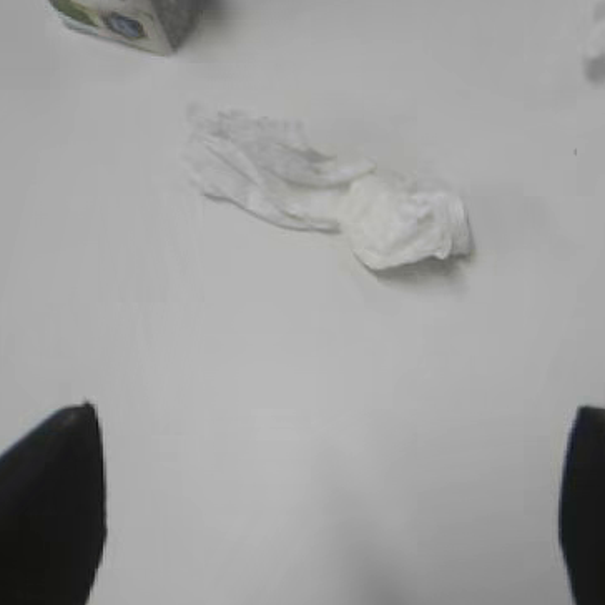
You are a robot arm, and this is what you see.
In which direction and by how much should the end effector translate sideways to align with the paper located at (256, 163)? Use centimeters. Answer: 2.8 to the left
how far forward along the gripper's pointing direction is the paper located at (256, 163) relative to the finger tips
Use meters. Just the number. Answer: 0.231
